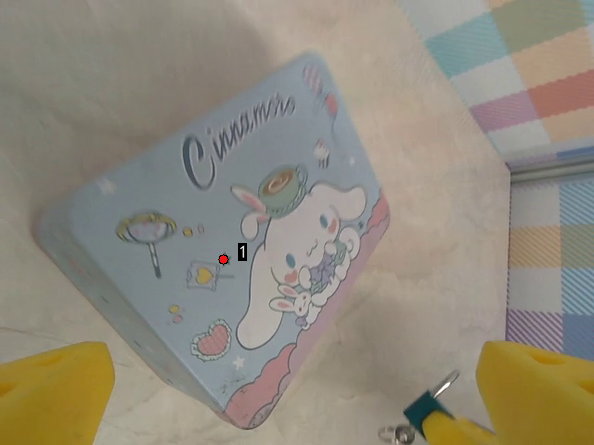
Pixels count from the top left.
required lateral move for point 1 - left
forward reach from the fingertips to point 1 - 6.8 centimeters
